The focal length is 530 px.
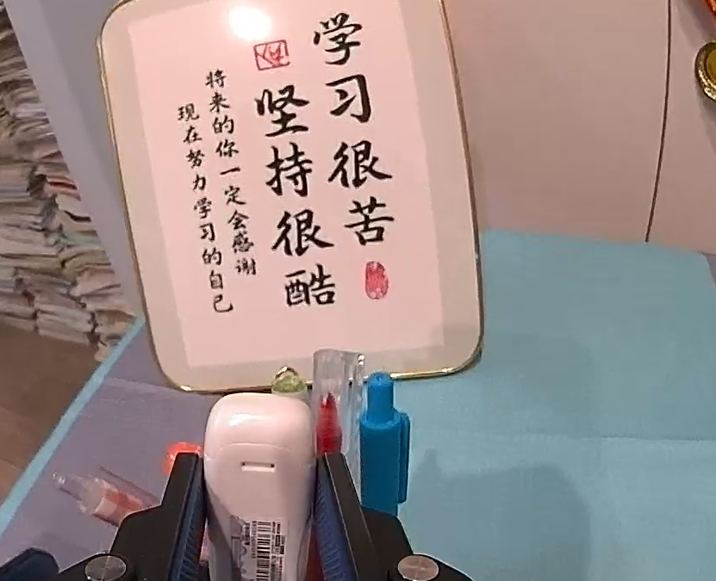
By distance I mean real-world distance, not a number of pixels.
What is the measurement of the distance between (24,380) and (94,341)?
0.21 metres

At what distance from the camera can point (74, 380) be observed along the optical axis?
106.5cm

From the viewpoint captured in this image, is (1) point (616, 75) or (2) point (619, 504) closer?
(2) point (619, 504)

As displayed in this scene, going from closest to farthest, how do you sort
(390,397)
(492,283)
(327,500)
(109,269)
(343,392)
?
(327,500) → (390,397) → (343,392) → (492,283) → (109,269)

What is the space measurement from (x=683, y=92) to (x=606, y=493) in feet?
1.40

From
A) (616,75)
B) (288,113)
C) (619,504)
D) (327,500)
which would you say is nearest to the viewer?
(327,500)

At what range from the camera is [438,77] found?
0.856ft

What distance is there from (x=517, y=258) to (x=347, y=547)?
0.33 meters

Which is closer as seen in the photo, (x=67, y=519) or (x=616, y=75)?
(x=67, y=519)

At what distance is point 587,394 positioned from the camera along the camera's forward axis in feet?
0.91

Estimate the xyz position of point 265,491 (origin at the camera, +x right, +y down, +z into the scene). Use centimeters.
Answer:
(-1.8, 4.1, 10.3)

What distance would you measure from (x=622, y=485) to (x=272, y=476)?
20.6 centimetres

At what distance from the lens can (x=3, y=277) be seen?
112.1 centimetres

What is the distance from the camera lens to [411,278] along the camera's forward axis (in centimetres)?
28.5

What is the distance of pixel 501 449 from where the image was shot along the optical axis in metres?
0.26

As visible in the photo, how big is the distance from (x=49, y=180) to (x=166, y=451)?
0.81 metres

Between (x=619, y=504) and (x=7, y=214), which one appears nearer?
(x=619, y=504)

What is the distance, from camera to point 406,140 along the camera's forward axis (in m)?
0.27

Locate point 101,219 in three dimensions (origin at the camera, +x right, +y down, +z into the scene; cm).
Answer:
(-38.6, -11.4, 73.7)

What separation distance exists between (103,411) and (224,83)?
21.2cm

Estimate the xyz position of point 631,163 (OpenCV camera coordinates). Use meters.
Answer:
(0.302, -0.140, 0.513)

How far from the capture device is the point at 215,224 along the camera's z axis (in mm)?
281

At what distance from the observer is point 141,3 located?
0.25 meters
